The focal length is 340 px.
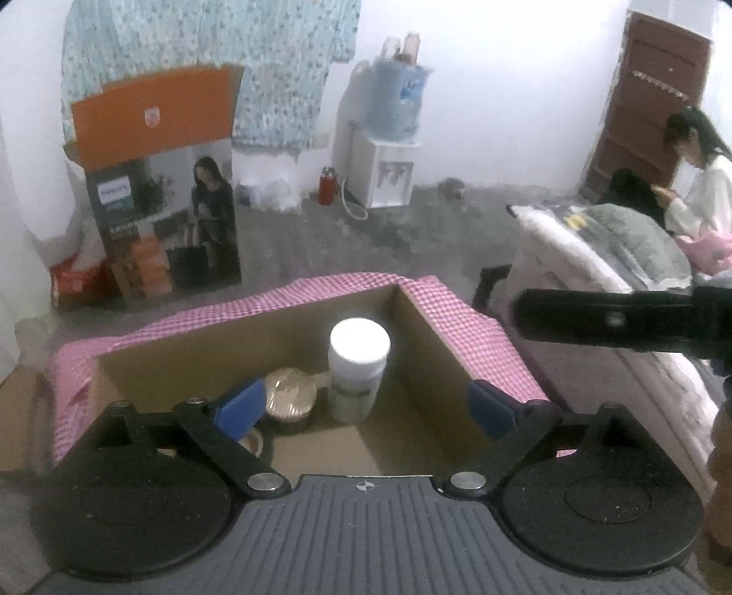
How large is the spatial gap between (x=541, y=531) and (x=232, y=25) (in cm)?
157.0

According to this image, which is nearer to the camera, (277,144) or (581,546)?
(581,546)

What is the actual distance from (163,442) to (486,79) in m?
2.081

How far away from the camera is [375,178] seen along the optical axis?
1516 millimetres

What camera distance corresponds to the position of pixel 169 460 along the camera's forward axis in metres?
0.061

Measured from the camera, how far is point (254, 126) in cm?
131.4

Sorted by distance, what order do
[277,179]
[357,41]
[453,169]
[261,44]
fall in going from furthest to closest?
[453,169], [277,179], [357,41], [261,44]

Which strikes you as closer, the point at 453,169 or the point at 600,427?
the point at 600,427

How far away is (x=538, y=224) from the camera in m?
0.598

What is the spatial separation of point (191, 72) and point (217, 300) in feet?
2.315

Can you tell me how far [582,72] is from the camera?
167.1cm

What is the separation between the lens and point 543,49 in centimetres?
148.1

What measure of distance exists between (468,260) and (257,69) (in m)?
1.230

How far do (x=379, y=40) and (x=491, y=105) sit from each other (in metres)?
0.802

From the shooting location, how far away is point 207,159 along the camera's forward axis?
0.785m

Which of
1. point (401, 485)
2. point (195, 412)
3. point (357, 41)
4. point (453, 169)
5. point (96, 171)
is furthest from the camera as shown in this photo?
point (453, 169)

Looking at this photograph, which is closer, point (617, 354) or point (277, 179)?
point (617, 354)

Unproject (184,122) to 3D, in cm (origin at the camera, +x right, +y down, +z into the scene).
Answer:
(-45.2, -44.5, 67.6)

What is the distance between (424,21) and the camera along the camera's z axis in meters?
1.220

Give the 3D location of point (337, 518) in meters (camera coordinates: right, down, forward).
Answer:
(-0.005, 0.038, 0.052)

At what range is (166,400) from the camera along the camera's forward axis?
0.932 ft

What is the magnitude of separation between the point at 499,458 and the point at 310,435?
272 mm

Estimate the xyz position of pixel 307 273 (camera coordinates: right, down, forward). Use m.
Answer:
(-0.211, -0.105, 1.205)
